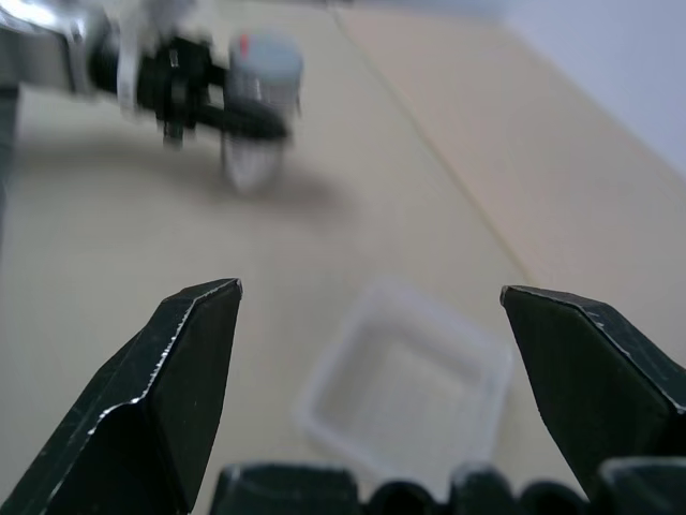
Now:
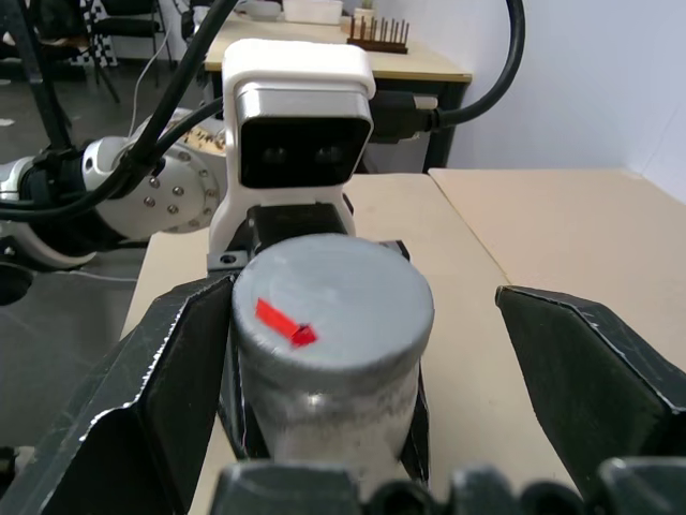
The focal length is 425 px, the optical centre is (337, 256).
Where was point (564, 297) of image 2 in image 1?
on the gripper
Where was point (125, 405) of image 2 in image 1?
on the gripper
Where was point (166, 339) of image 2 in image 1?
on the gripper
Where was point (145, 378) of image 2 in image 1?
on the gripper
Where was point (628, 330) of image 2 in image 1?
on the gripper
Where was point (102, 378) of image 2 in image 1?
on the gripper
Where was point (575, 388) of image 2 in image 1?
on the gripper
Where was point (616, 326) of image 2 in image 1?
on the gripper
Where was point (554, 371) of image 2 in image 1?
on the gripper
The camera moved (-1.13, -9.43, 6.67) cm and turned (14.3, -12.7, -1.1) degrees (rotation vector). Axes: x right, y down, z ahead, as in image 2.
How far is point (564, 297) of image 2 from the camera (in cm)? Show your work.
In image 1: it moves with the camera, so can't triangulate
Depth by eye ~ 8.1 cm
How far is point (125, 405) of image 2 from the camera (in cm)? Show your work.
In image 1: it moves with the camera, so can't triangulate
Depth by eye ~ 5.6 cm
